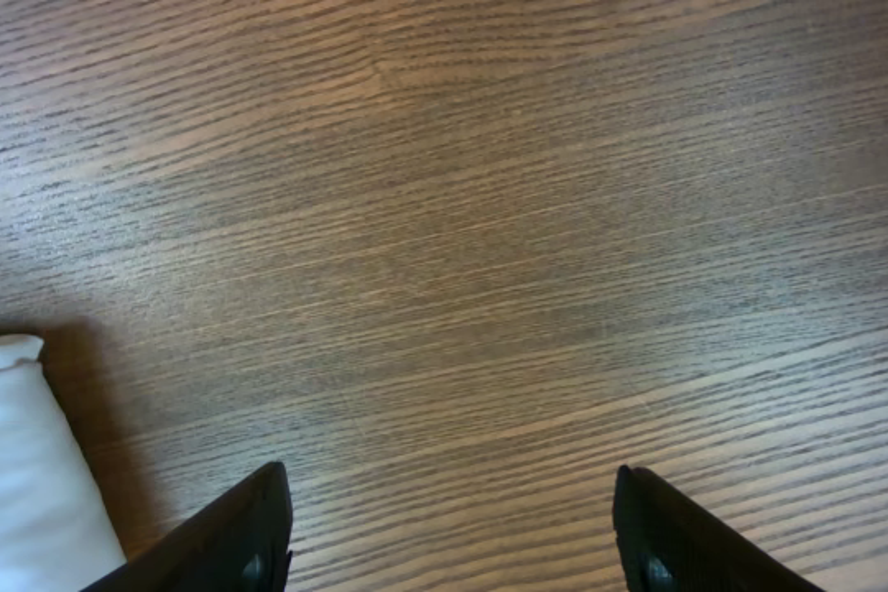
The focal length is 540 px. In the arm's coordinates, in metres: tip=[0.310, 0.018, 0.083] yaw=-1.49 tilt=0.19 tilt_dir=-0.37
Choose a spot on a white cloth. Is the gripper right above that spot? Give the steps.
White cloth: at (30, 536)
Where the gripper would land: (444, 325)
Offset right in the image ≈ -0.127 m
Offset up in the image ≈ -0.055 m
Image right, in the arm's axes = (cos(yaw), sin(yaw)) = (cos(-1.49), sin(-1.49)) = (0.081, -0.997)
Image up, in the arm's axes = (-sin(yaw), cos(yaw)) = (0.997, 0.081)
Move = offset right × image right + offset up × image up = -0.127 × (0.081, -0.997) + (-0.055) × (0.997, 0.081) = (-0.065, 0.122) m
Goal = tip + move = (0.310, 0.018) + (-0.065, 0.122) = (0.245, 0.140) m
Distance to move = √((-0.065)² + 0.122²) = 0.138 m
Lined up (within 0.02 m)? 0.138 ≥ 0.02, so no
